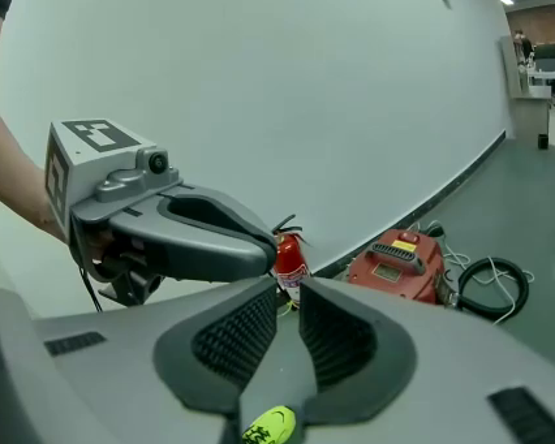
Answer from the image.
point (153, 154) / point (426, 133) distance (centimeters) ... 122.2
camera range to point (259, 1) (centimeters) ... 42.0
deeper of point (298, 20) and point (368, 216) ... point (368, 216)
